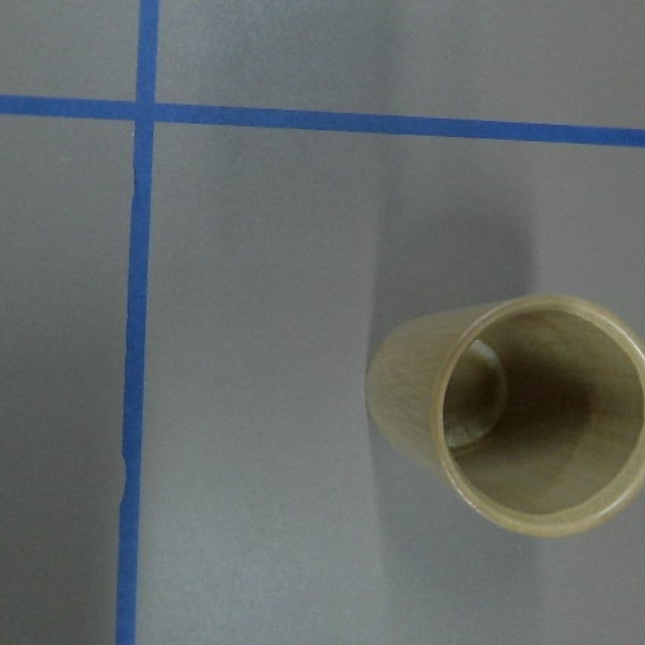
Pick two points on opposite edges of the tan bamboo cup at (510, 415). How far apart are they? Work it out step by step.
Actual size ~ 8.0 cm
Edge pixels: (454, 488), (597, 307)
Size in pixels = sqrt((597 - 454)**2 + (488 - 307)**2) = 231 px
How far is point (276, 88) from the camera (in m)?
0.338
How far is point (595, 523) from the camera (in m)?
0.209
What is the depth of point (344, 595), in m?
0.333
